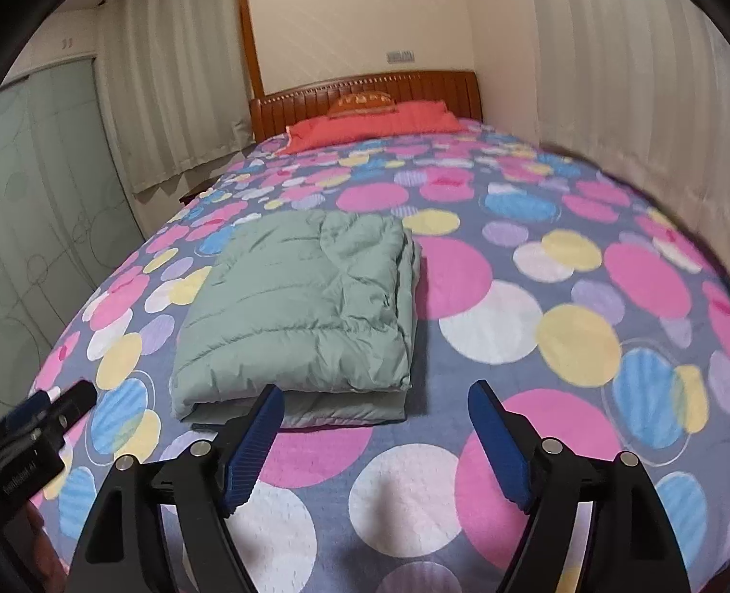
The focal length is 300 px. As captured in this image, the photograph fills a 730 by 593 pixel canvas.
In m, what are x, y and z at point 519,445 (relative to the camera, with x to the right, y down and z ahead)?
(0.044, 0.042, 0.069)

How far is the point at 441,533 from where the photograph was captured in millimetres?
139

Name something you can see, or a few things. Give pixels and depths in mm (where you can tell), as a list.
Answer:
- pale green padded garment [301,312]: 218 mm
- red pillow [373,122]: 1287 mm
- curtained wall [637,95]

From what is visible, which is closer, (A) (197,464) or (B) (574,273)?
(A) (197,464)

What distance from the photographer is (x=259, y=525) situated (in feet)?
0.501

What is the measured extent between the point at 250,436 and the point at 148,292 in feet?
1.718

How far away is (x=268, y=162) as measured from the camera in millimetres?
1268

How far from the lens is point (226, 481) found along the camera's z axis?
0.061 metres

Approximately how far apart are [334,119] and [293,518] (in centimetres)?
159.5

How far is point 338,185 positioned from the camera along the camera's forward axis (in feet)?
2.342

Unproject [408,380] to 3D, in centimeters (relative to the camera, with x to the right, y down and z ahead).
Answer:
(3.0, 5.8, 19.8)

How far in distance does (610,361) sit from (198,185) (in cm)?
231.3

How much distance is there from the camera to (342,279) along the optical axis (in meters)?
0.255

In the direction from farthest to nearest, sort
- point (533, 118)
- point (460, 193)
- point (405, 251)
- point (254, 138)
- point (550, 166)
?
point (254, 138)
point (533, 118)
point (550, 166)
point (460, 193)
point (405, 251)

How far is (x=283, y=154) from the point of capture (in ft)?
4.419

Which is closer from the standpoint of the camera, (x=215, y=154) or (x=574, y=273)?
(x=574, y=273)

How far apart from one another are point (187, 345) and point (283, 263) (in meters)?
0.122

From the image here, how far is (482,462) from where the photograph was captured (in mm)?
177
